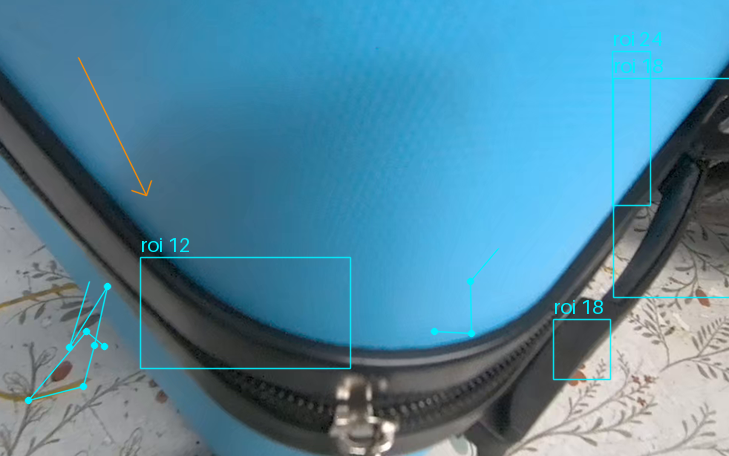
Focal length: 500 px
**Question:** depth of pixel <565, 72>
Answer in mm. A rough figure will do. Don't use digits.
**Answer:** fifty-three millimetres

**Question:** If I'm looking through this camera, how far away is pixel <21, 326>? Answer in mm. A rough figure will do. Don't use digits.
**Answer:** one hundred ninety-seven millimetres

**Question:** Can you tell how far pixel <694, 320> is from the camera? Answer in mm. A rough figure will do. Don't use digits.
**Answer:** two hundred fifty-six millimetres

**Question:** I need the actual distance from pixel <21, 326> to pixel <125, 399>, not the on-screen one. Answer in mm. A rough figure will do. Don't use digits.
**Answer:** fifty-two millimetres

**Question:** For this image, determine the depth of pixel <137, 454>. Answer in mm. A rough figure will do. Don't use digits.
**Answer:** one hundred seventy-four millimetres

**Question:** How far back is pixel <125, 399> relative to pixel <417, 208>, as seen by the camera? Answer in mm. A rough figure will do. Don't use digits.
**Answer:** one hundred twenty-seven millimetres

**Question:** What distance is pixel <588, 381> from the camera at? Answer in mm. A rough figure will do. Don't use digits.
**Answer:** two hundred twenty-two millimetres

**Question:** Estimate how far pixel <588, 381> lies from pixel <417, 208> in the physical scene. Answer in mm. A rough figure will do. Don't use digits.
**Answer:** two hundred one millimetres

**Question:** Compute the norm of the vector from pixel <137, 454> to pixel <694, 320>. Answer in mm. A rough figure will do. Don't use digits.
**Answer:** two hundred sixty-six millimetres

